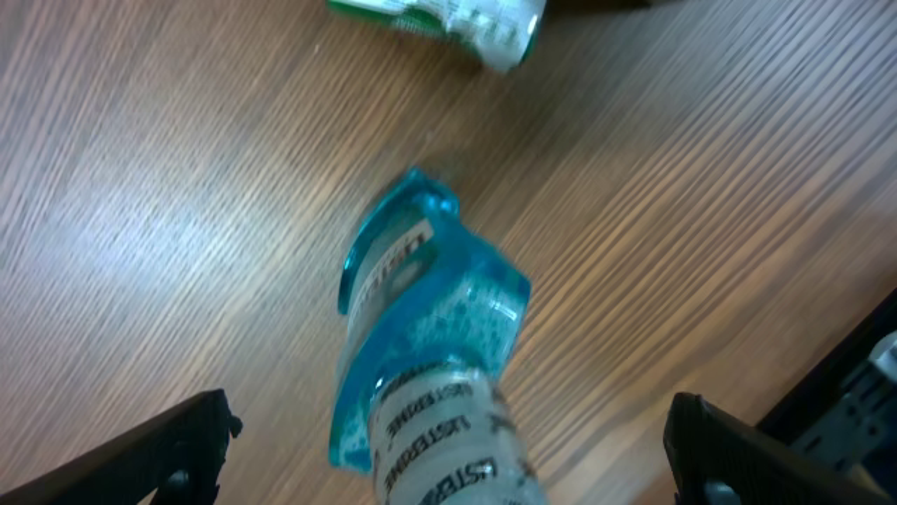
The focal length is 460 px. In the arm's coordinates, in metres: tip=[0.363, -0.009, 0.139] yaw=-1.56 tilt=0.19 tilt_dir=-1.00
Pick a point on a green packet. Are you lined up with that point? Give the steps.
Green packet: at (494, 25)
Where the gripper would land: (444, 414)
Gap right in the picture ~ 0.039 m
Gap up in the picture ~ 0.088 m
Picture right, in the arm's axes = (cos(yaw), sin(yaw)) = (cos(-1.56), sin(-1.56)) = (0.011, -1.000)
Picture up, in the arm's axes = (-sin(yaw), cos(yaw)) = (1.000, 0.011)
Move = gap right * picture right + gap up * picture up = 0.039 * (0.011, -1.000) + 0.088 * (1.000, 0.011) = (0.088, -0.038) m
Target = tip + move = (0.363, -0.009) + (0.088, -0.038) = (0.451, -0.047) m
Distance to move = sqrt(0.088**2 + (-0.038)**2) = 0.096 m
Lined up (within 0.02 m)? 0.096 >= 0.02, so no
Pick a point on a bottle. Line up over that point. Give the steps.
Bottle: at (435, 293)
Where the gripper would land: (444, 414)
Gap right in the picture ~ 0.001 m
Gap up in the picture ~ 0.016 m
Picture right, in the arm's axes = (cos(yaw), sin(yaw)) = (cos(-1.56), sin(-1.56)) = (0.011, -1.000)
Picture up, in the arm's axes = (-sin(yaw), cos(yaw)) = (1.000, 0.011)
Move = gap right * picture right + gap up * picture up = 0.001 * (0.011, -1.000) + 0.016 * (1.000, 0.011) = (0.016, -0.001) m
Target = tip + move = (0.363, -0.009) + (0.016, -0.001) = (0.379, -0.010) m
Distance to move = sqrt(0.016**2 + (-0.001)**2) = 0.016 m
Lined up before moving (within 0.02 m)? 0.016 < 0.02, so yes
